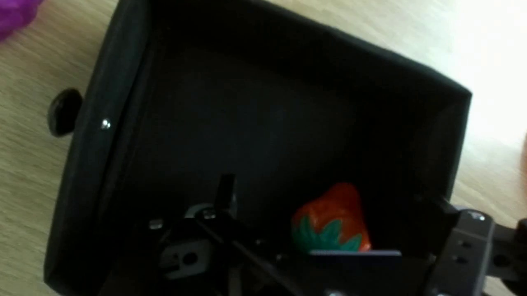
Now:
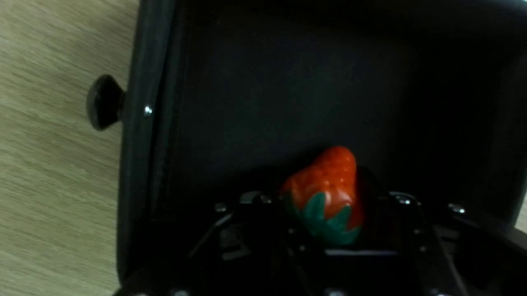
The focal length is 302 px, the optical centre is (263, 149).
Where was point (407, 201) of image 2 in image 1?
on the gripper
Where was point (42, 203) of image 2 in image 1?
[17, 259]
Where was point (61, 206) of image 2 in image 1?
[35, 263]
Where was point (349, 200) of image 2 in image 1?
moved
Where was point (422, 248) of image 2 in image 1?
on the gripper
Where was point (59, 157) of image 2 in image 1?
[40, 215]
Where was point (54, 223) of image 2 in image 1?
[26, 280]
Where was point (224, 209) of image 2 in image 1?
on the gripper
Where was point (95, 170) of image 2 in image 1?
hidden
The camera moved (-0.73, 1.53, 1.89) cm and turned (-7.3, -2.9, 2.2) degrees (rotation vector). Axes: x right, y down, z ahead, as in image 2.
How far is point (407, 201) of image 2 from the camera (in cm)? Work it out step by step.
Match in image 1: it moves with the camera, so can't triangulate
Depth ≈ 12.5 cm
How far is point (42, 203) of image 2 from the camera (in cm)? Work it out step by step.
Match in image 1: (17, 259)
Lens distortion: small
Corrected for the turn = (17, 259) rotated by (7.3, 2.9, -2.2) degrees = (53, 222)
Shift in y = 222 - 203 = 19 px
Pixels from centre = 222 - 149 = 73 px
Depth = (focal length * move down - pixels from centre * move ahead) / shift = (302 * 1.53 - 73 * 1.89) / 19 = (462.06 - 137.97) / 19 = 324.09 / 19 = 17.1 cm
